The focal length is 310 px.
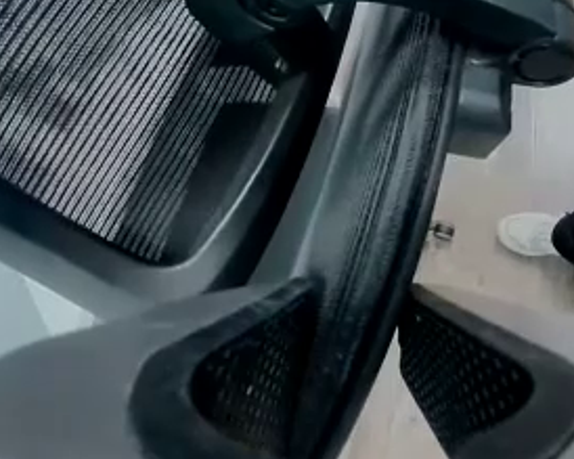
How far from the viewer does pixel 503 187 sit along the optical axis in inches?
29.31

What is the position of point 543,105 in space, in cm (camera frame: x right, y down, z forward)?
(75.7, -33.0, 68.9)

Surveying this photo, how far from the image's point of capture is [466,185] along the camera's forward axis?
0.813m

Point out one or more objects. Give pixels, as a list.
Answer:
- headrest [86,89]
- backrest [388,172]

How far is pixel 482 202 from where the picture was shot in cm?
77.6

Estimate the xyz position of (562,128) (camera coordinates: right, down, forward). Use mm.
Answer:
(774, -242, 649)

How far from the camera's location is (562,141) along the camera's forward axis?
2.129ft

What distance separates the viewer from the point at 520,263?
27.46 inches

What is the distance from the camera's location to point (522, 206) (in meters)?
0.707

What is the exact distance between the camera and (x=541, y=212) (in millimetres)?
673

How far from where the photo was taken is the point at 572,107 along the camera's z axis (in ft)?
2.072
